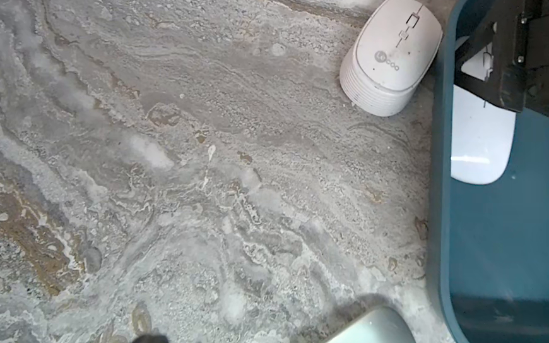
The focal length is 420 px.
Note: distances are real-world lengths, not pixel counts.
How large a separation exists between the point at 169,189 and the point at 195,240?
0.036 metres

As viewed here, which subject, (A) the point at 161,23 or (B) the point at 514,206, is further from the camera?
(A) the point at 161,23

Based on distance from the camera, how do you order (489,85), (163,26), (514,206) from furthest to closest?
(163,26) → (514,206) → (489,85)

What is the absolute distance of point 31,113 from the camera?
1.061 ft

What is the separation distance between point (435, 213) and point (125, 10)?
0.258m

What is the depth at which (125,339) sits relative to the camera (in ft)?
0.998

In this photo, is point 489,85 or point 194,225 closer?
point 489,85

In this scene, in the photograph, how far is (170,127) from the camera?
1.044ft

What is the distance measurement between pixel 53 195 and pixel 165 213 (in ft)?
0.227

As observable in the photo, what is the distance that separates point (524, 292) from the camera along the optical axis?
0.290 m

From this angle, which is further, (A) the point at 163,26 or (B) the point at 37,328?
(A) the point at 163,26

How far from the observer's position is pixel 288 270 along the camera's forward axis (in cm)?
30.4

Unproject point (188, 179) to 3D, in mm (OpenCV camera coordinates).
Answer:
(-54, 3, 313)

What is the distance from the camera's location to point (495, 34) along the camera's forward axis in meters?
0.213

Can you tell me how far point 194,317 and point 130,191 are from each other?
0.087 m

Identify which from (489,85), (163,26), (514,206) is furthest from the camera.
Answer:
(163,26)

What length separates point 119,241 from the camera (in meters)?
0.311

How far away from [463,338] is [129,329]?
0.201m

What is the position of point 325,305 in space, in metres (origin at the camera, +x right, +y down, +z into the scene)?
(0.037, 0.082, 0.300)

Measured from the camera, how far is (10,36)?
13.02 inches

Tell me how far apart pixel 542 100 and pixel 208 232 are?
0.222 meters

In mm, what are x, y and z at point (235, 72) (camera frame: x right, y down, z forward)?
(-27, -69, 321)

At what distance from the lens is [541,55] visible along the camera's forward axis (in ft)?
0.622
